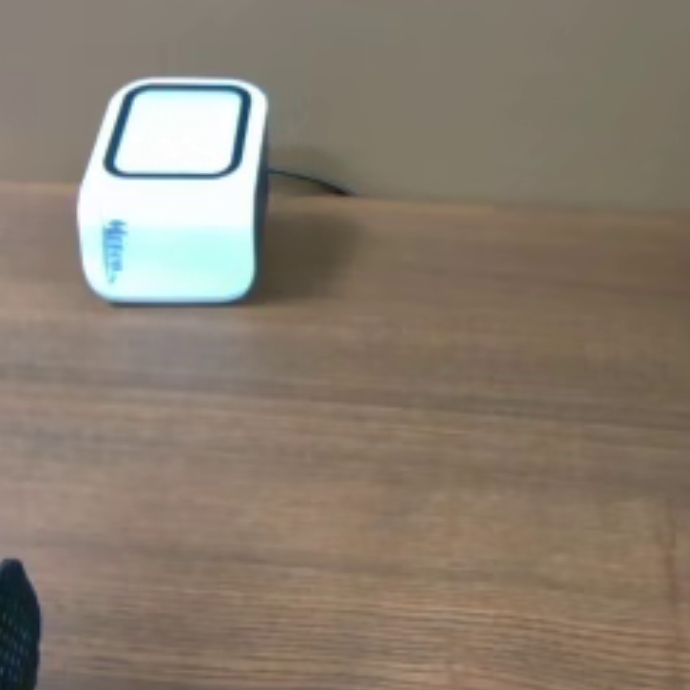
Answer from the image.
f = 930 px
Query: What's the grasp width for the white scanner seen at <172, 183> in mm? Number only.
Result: 93
